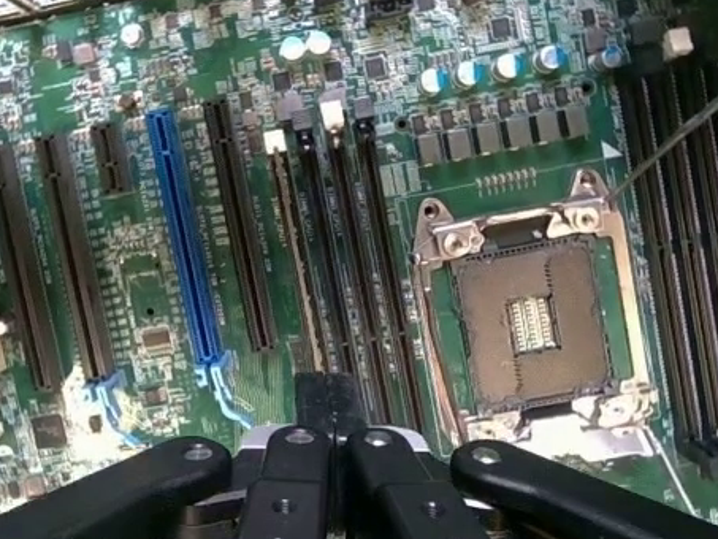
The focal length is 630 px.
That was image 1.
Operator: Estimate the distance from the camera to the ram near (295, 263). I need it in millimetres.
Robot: Close to 223 millimeters.
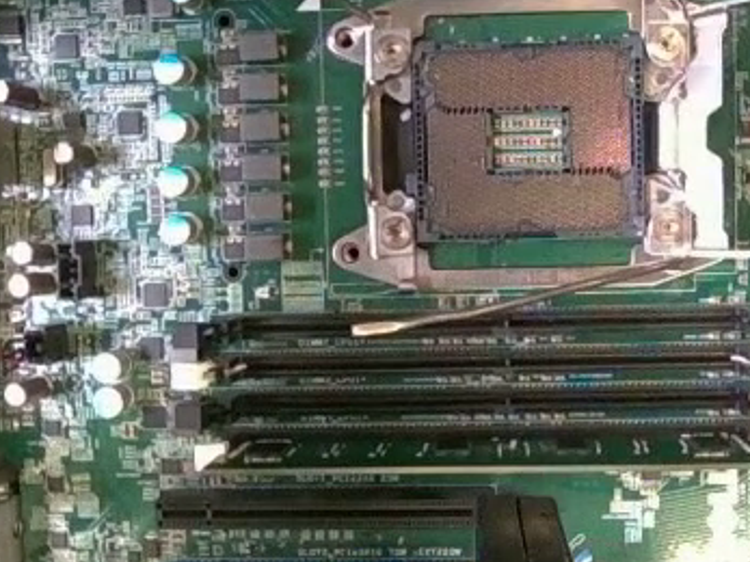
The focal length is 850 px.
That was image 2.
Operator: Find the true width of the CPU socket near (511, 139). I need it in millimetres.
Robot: roughly 57 millimeters
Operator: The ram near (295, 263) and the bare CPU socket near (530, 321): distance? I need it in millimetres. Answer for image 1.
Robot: I get 86 millimeters.
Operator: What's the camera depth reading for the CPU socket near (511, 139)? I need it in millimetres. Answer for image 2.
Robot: It's roughly 219 millimeters from the lens.
